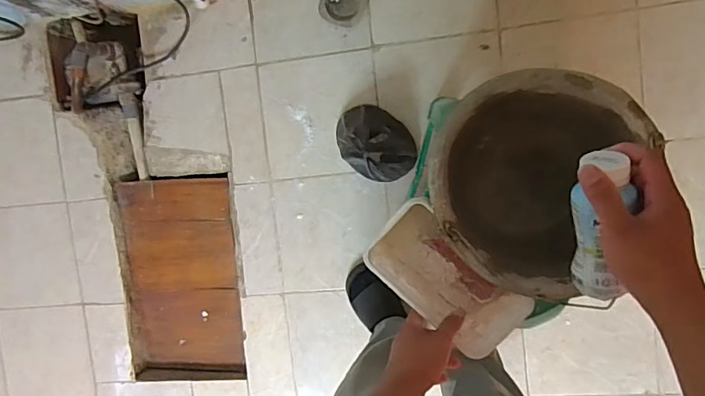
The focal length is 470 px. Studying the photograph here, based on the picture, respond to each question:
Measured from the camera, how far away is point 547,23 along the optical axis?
109.5 centimetres

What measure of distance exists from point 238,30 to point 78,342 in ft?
3.382

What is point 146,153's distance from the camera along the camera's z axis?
1292mm

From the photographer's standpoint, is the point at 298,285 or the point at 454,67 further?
the point at 298,285

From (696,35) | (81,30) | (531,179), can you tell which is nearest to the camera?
(531,179)

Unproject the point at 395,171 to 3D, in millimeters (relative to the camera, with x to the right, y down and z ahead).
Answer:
(105, -65, 1149)

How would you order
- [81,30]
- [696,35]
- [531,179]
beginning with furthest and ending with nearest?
[81,30], [696,35], [531,179]

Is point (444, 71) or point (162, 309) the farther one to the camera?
point (162, 309)

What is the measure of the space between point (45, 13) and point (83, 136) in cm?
32.0

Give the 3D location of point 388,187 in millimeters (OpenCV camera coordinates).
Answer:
(93, -28, 1208)

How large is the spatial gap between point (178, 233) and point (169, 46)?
506mm

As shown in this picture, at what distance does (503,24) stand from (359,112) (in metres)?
0.397

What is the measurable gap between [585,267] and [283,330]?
99.8 cm

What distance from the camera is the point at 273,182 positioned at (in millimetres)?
1249

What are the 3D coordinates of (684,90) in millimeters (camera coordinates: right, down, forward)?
(754, -243, 1070)

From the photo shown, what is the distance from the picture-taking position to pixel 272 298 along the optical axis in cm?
131.1

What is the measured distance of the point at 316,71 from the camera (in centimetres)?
118.9

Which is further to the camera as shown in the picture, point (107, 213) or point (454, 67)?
point (107, 213)

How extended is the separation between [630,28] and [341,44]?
0.674 meters

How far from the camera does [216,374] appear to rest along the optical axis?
137.2 centimetres

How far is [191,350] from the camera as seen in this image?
1.435m

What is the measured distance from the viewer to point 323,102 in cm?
120.2

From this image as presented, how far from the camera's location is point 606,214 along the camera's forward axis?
0.396 meters
